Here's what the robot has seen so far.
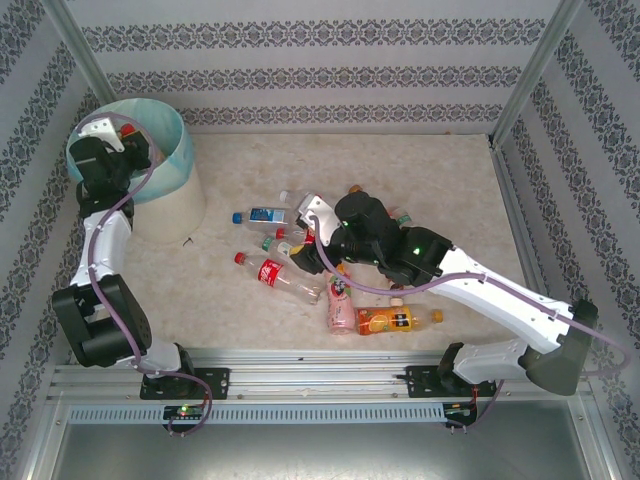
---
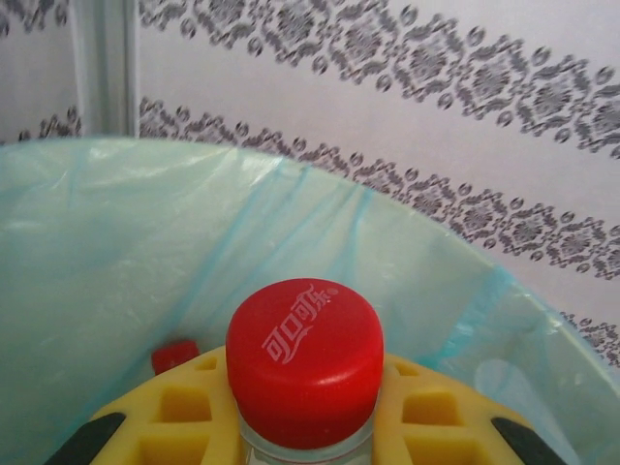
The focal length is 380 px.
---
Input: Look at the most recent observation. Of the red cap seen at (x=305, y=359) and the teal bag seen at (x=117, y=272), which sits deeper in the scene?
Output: My answer is the teal bag.
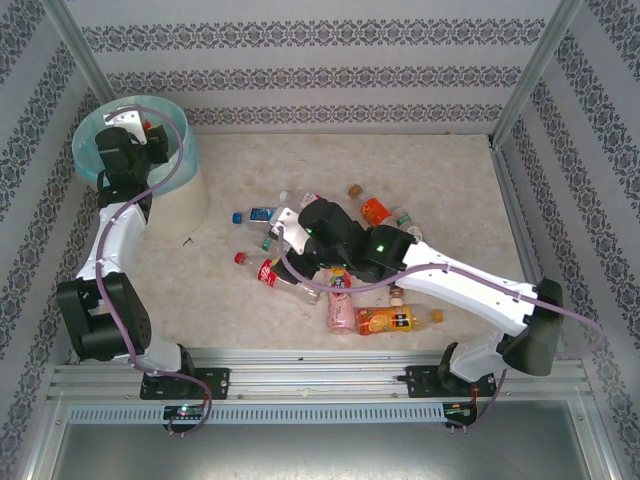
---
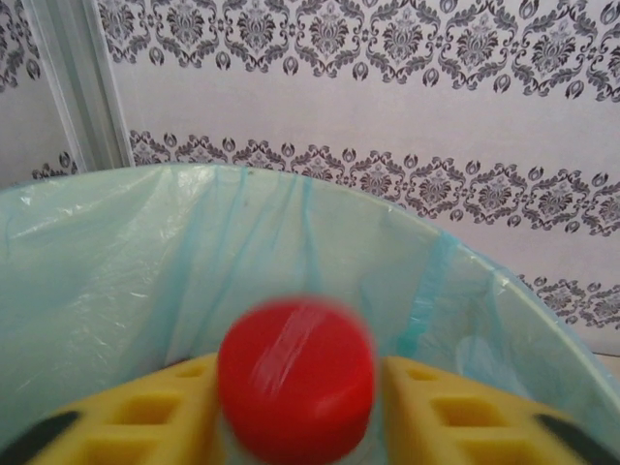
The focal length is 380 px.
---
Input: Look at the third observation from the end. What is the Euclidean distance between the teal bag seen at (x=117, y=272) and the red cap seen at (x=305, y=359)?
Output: I'd say 16 centimeters.
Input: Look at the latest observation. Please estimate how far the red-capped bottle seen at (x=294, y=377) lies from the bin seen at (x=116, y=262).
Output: Roughly 16 centimeters in a straight line.
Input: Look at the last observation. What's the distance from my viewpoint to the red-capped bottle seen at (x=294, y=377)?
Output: I'd estimate 7 centimeters.
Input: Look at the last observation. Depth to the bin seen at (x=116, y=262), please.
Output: The bin seen at (x=116, y=262) sits about 20 centimeters away.
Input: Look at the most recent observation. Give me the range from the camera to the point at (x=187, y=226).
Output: 20 centimeters, roughly.
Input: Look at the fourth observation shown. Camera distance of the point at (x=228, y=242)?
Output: That's 20 centimeters.
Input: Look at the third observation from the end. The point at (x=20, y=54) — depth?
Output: I'd estimate 26 centimeters.
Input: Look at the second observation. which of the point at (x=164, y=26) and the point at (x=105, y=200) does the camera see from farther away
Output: The point at (x=164, y=26) is the more distant one.
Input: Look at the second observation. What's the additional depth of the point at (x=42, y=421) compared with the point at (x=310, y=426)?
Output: That's about 12 centimeters.
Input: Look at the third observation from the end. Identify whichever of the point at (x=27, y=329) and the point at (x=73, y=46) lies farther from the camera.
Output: the point at (x=73, y=46)
